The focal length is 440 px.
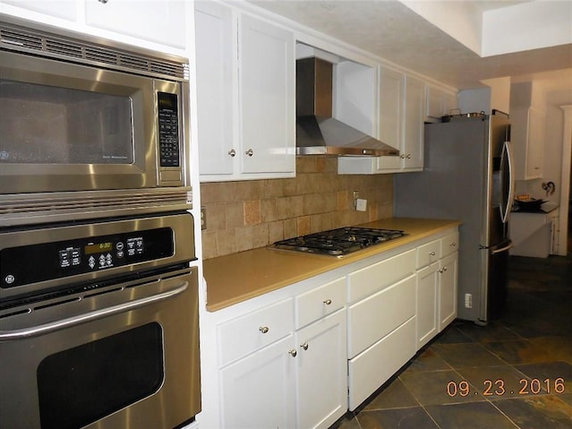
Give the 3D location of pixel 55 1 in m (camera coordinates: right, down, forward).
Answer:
(-0.56, -0.52, 1.08)

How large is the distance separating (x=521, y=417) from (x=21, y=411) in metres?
2.52

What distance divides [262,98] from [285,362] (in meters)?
1.26

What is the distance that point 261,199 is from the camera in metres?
2.76

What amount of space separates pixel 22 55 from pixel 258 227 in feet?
6.00

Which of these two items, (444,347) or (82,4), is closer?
(82,4)

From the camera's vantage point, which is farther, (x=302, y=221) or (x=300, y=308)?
(x=302, y=221)

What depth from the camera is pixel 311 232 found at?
3.20 metres

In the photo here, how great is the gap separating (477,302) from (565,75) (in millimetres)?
3582

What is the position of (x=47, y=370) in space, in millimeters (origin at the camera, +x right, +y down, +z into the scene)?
(-590, 386, 1100)

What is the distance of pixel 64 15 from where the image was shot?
3.59ft

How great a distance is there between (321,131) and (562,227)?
19.0ft

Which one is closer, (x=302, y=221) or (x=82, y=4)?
(x=82, y=4)

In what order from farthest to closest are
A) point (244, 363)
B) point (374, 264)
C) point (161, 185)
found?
point (374, 264), point (244, 363), point (161, 185)

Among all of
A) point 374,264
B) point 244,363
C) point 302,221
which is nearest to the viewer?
point 244,363

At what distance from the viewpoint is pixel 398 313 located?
2.91 metres

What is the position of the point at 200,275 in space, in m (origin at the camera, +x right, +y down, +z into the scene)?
(-0.29, 0.21, 1.50)

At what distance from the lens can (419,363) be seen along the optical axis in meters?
3.20

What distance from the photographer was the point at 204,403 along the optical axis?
1576 mm

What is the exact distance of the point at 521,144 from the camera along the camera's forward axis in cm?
626

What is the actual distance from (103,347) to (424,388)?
2263 mm

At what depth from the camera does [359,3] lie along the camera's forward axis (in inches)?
85.4

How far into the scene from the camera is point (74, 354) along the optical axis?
115 centimetres
